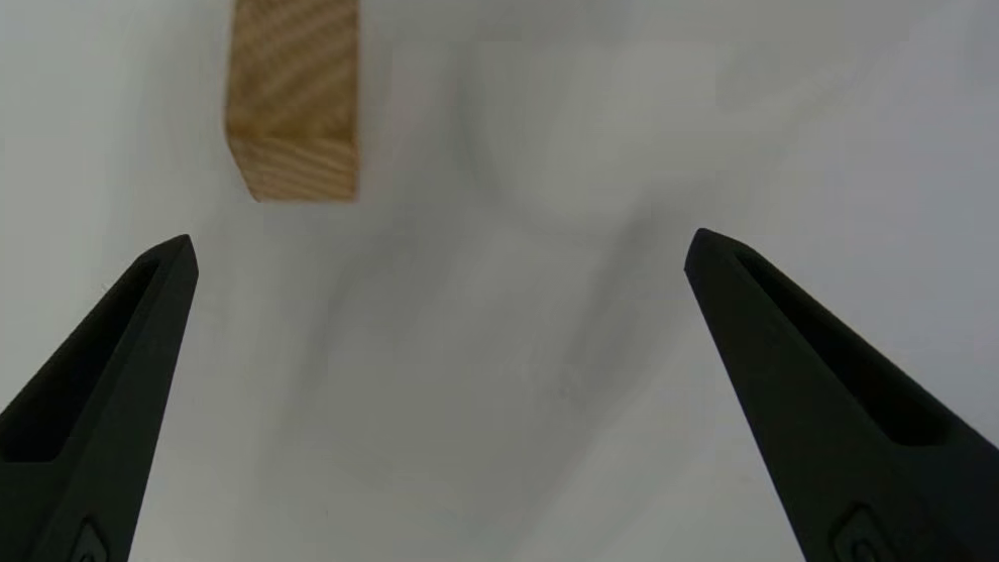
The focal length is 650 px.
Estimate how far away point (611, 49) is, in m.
0.14
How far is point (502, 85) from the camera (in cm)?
14.7
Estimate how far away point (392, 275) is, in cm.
17.2
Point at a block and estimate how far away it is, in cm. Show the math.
Location: (294, 88)
Endpoints: (225, 90), (358, 90)
Span in the image = 358 - 225 = 133 px
True span: about 2.6 cm
Distance = focal length * true span / span in the image = 650 * 2.6 / 133 = 12.7 cm
